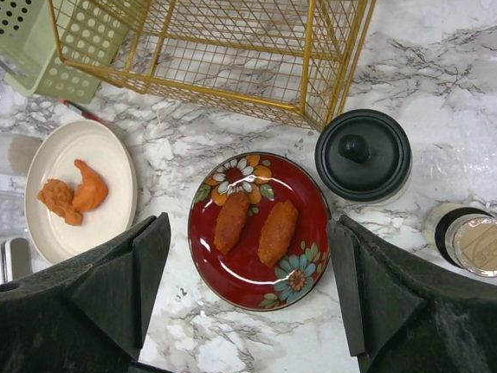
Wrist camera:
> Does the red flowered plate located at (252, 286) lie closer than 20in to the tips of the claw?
yes
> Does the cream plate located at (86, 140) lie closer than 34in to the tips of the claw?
yes
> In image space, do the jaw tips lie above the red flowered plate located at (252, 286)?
yes
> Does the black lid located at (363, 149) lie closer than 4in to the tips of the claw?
yes
